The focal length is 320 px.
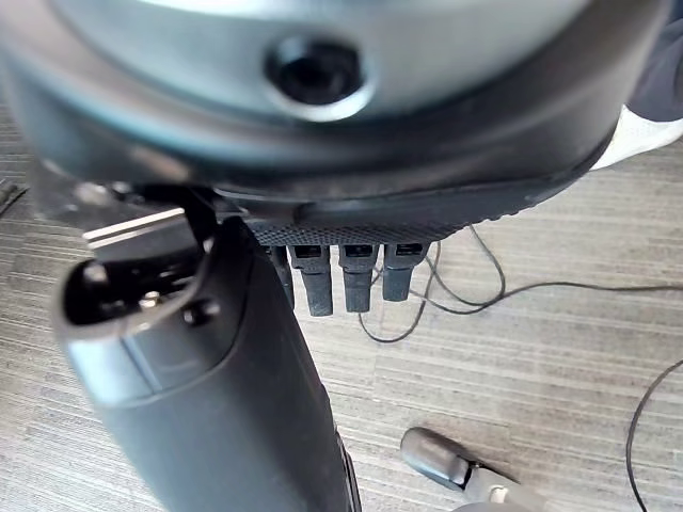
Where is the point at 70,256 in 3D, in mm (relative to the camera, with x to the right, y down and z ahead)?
(-788, -32, 943)

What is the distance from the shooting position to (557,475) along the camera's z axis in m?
0.561

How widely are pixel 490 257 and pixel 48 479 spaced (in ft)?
3.972

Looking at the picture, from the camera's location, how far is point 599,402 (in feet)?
1.873

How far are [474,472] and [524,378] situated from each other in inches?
7.56

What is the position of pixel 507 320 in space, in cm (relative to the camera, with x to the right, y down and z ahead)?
(33.2, 10.5, 63.7)

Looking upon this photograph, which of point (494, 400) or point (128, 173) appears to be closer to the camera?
point (128, 173)

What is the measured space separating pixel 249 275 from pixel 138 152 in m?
0.026

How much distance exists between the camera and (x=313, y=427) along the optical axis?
0.238 ft

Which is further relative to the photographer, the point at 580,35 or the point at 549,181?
the point at 549,181

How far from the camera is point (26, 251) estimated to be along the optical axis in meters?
1.006

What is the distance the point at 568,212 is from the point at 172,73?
2.595ft

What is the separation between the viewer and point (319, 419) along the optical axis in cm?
7.6

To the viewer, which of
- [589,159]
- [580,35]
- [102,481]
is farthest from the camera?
[102,481]

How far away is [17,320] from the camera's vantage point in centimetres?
95.3

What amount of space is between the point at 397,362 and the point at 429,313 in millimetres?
122

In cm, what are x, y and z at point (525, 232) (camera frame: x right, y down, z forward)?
(38.6, -7.4, 66.9)

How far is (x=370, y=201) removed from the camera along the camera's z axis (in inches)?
2.59

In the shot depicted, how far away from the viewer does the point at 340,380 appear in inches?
26.91

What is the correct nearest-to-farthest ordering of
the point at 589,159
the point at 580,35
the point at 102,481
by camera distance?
1. the point at 580,35
2. the point at 589,159
3. the point at 102,481

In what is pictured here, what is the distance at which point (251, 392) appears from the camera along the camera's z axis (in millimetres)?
57

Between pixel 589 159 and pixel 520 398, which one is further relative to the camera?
pixel 520 398

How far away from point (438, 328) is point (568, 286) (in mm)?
261
